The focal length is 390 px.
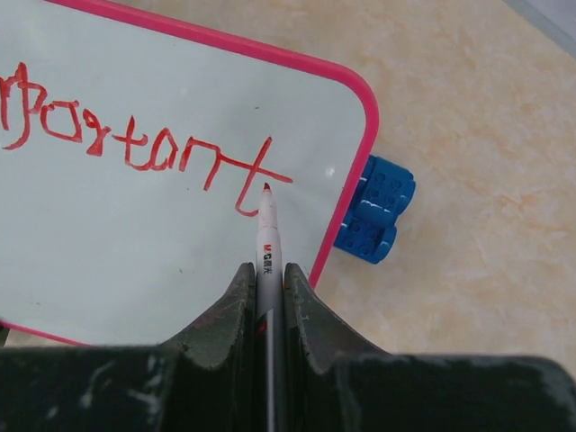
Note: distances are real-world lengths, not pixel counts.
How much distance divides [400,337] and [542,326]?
0.145m

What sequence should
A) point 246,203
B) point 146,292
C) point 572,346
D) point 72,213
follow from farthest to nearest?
point 572,346 > point 146,292 > point 72,213 > point 246,203

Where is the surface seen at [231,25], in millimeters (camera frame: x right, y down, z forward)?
(-59, -199, 406)

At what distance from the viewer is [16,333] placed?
0.354m

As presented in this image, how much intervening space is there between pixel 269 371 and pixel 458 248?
346 mm

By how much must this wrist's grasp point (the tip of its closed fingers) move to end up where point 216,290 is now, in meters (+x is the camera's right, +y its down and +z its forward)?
(-0.043, 0.028, 0.111)

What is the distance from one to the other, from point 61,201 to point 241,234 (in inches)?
4.42

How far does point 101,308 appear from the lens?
294 mm

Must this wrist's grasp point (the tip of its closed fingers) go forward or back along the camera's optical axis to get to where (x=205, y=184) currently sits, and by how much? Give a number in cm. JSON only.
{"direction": "forward", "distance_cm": 6.1}

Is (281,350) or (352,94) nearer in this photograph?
(281,350)

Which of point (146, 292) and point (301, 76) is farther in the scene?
point (146, 292)

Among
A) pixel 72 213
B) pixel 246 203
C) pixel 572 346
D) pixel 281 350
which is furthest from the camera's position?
pixel 572 346

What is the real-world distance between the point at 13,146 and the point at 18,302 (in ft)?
0.511

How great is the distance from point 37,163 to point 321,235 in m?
0.167

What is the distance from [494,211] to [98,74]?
1.228ft

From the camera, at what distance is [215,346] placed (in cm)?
7.3

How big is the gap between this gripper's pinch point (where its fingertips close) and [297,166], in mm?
66

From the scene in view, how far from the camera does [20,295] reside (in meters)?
0.300

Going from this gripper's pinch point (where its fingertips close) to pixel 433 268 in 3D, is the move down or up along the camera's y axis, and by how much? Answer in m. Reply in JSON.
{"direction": "down", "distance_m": 0.031}

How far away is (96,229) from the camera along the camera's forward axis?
0.799ft

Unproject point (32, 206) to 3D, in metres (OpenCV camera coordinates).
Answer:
(-0.160, -0.006, 0.240)

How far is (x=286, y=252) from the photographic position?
0.231 meters

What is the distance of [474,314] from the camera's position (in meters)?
0.382

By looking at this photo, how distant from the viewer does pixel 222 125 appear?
0.188 metres

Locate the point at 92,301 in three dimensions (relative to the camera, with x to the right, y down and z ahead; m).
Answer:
(-0.147, 0.064, 0.289)

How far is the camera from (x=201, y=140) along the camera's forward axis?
19.4cm

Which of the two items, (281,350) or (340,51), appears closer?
(281,350)
